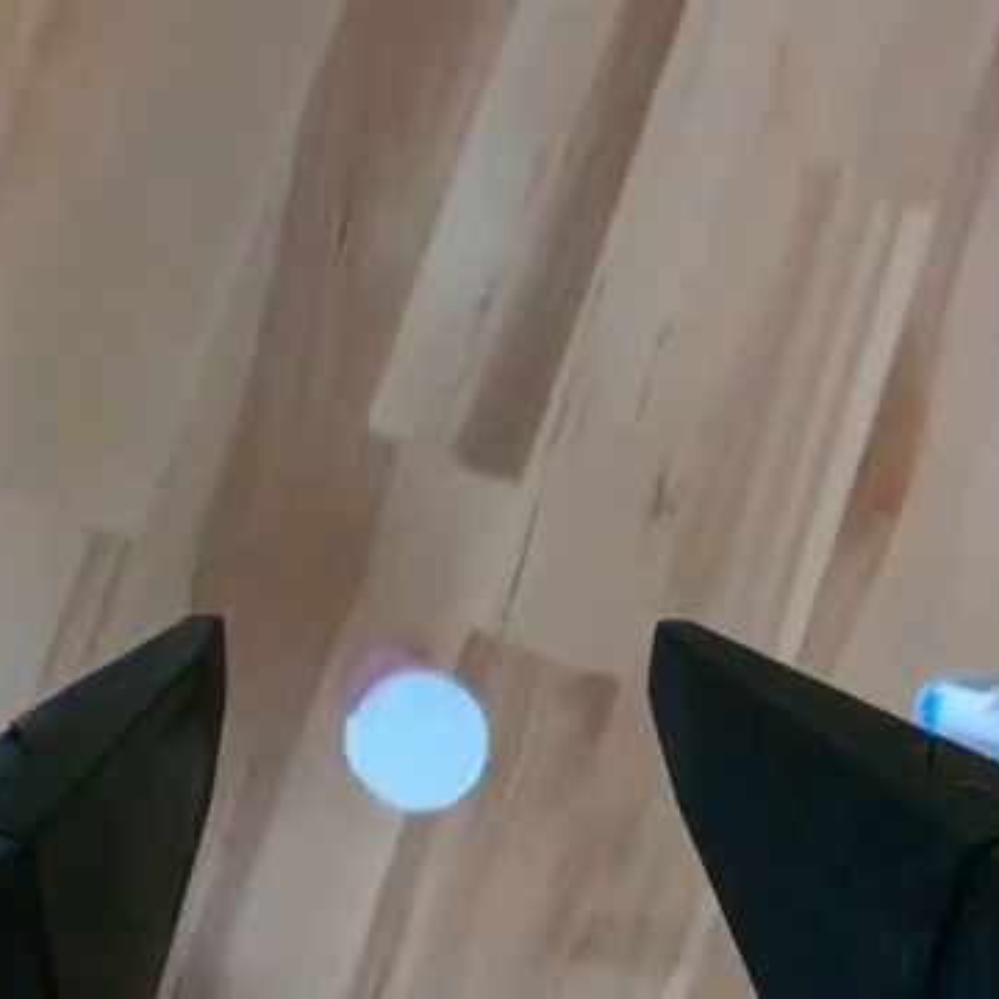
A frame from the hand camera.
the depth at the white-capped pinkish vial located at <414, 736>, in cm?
~17.5 cm.

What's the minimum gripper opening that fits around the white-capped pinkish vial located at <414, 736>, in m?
~0.030 m.

